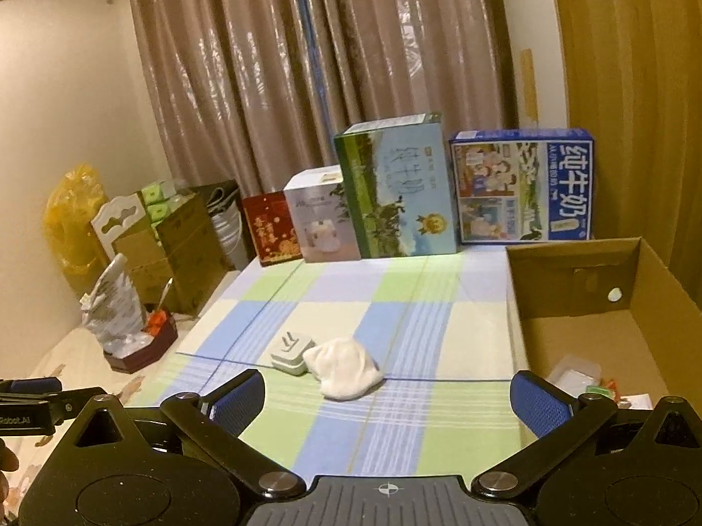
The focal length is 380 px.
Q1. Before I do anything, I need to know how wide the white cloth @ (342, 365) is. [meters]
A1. 0.078 m, roughly.

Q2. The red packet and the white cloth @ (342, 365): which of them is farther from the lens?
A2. The farther one is the red packet.

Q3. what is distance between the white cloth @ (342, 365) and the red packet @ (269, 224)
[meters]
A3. Best guess: 0.436 m.

